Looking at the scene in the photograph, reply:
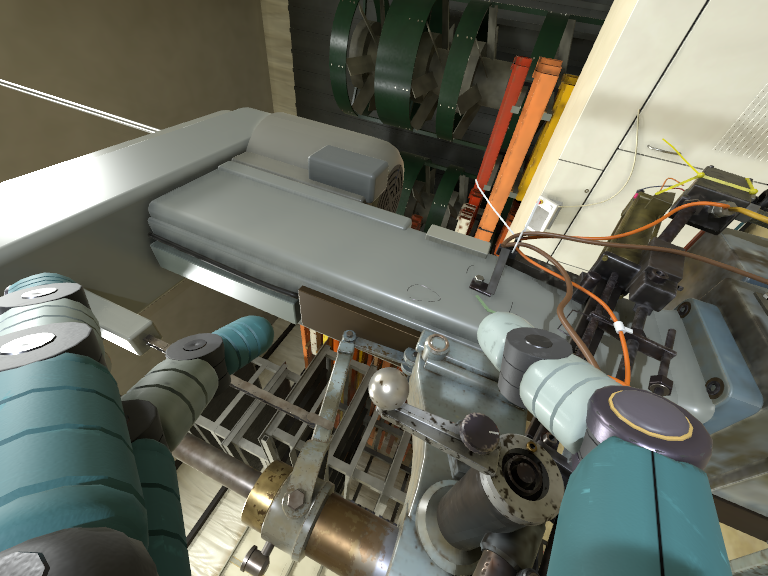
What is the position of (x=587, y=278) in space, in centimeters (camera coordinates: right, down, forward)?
(36.6, -1.7, 57.5)

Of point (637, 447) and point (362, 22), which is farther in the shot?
point (362, 22)

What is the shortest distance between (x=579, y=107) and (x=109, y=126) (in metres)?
5.386

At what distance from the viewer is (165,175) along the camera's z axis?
0.733 metres

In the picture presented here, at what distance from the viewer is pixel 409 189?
5.044 meters

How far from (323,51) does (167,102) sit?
2.768m

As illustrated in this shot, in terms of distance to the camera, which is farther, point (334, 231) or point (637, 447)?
point (334, 231)

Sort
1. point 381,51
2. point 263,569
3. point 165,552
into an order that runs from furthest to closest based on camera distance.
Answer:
point 381,51, point 263,569, point 165,552

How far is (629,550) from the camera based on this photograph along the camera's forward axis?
73 millimetres

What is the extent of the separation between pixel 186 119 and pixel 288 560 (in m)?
8.084

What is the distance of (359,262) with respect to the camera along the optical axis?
63.4 centimetres

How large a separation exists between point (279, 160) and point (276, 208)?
23.3 centimetres

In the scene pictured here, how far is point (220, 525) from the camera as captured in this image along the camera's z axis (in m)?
6.437

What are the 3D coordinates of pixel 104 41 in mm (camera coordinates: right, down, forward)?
(-3360, -2964, 3839)

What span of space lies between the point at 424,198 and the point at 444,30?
2284 millimetres

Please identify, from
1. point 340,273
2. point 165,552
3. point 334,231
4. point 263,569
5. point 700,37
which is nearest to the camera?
point 165,552

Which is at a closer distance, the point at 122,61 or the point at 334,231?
the point at 334,231

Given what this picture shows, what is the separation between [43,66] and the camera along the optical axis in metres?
3.439

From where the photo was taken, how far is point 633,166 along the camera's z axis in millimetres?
1912

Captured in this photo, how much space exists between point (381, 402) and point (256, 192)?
27.44 inches

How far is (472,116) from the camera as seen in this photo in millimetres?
4545

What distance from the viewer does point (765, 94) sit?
1.543m

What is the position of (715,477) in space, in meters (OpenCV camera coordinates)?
(0.576, 0.329, 0.555)
